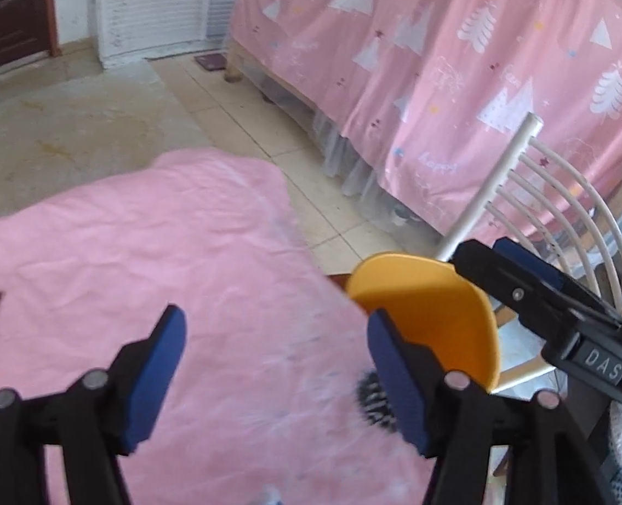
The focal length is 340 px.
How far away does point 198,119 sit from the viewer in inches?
60.62

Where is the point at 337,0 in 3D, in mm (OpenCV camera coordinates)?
(139, -1024, 1106)

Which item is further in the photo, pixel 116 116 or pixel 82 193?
pixel 116 116

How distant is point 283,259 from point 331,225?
1.09 meters

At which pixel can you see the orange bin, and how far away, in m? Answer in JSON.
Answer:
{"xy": [435, 320], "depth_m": 0.512}

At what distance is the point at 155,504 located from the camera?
0.438 feet

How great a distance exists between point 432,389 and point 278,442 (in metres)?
0.13

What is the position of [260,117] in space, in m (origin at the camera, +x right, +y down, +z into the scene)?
(-0.258, -0.708, 1.662)

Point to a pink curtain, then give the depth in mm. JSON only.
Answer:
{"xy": [490, 30], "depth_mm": 824}

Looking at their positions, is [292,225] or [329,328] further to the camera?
[292,225]

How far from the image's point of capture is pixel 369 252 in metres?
1.30

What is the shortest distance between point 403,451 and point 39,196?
4.897 feet

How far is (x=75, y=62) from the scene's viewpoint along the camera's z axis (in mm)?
1676

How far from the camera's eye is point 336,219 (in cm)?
136.2

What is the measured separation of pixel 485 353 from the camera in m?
0.40

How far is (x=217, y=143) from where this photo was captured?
1463mm

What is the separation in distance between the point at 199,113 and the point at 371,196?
977 millimetres

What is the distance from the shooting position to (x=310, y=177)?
1.47 m

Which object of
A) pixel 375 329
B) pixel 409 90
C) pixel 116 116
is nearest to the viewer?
pixel 375 329

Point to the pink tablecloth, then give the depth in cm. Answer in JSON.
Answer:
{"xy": [140, 260], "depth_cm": 21.8}
